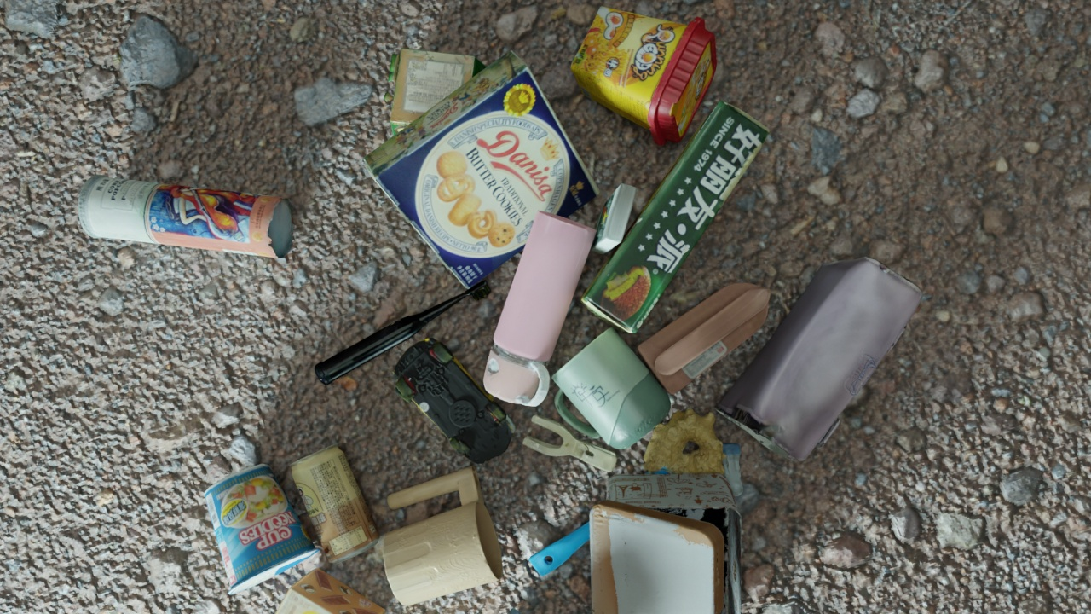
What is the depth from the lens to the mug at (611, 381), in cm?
82.3
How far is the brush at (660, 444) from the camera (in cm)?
83.0
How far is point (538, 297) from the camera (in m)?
0.78
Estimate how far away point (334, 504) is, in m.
0.81
